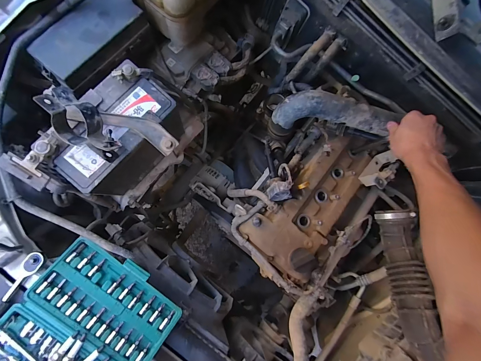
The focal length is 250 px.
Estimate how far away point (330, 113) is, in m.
0.54
